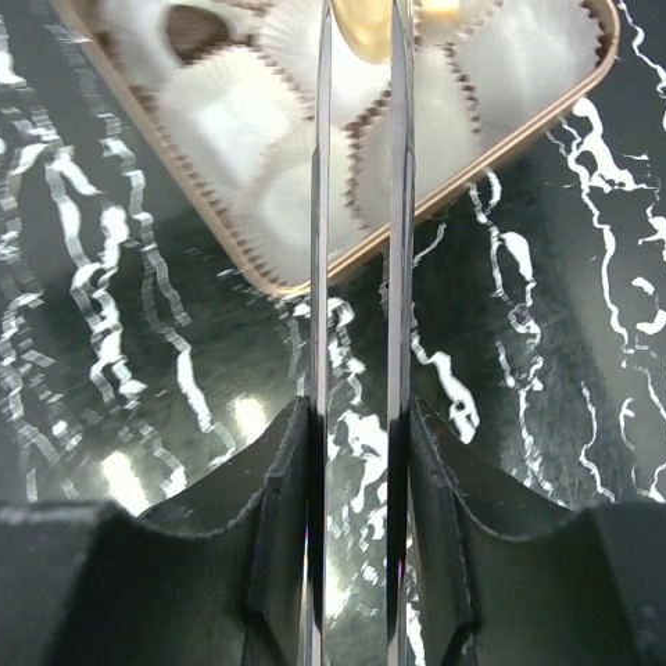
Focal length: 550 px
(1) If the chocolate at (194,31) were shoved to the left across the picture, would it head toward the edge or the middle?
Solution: The edge
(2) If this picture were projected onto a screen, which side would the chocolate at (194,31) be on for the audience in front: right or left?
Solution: Left
